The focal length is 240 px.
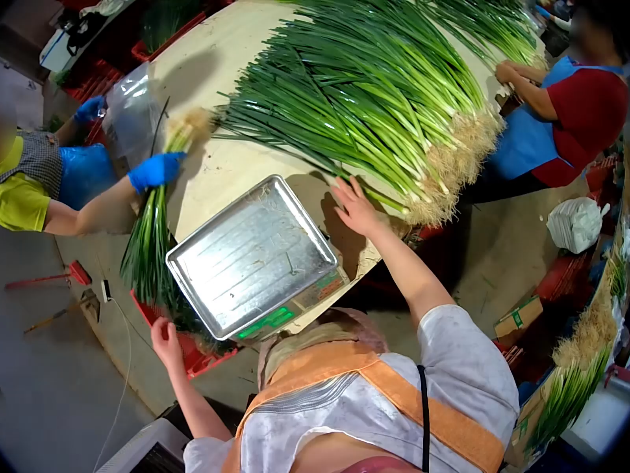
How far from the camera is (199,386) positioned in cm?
145.5

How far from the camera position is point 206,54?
66.2 centimetres

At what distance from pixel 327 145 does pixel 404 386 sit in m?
0.579

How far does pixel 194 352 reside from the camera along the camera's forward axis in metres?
1.160

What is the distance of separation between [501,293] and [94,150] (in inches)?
97.43

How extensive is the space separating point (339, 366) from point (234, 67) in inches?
35.54

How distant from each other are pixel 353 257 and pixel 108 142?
105.7cm

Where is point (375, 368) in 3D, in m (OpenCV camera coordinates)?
(0.073, 0.154, 0.250)

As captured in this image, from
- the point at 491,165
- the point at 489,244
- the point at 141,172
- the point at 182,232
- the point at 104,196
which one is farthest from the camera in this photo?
the point at 489,244

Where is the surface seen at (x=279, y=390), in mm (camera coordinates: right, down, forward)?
(-43, 195, 261)

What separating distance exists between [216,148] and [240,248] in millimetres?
342

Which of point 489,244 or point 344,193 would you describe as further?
point 489,244

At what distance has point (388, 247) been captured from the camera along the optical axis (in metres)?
0.511

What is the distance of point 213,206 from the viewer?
25.09 inches

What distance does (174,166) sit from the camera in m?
0.577

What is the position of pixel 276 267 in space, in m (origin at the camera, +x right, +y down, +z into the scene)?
(-0.083, 0.068, 0.523)

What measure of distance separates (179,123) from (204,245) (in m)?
0.354

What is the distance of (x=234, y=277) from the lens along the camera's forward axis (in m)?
0.516

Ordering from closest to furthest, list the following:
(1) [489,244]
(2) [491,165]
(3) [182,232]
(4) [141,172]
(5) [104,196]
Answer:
(5) [104,196] → (4) [141,172] → (3) [182,232] → (2) [491,165] → (1) [489,244]

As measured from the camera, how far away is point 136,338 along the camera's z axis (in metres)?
1.416

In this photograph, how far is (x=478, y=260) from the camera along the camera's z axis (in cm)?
141.3

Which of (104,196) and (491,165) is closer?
(104,196)

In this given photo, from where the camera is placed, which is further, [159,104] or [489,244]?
[489,244]
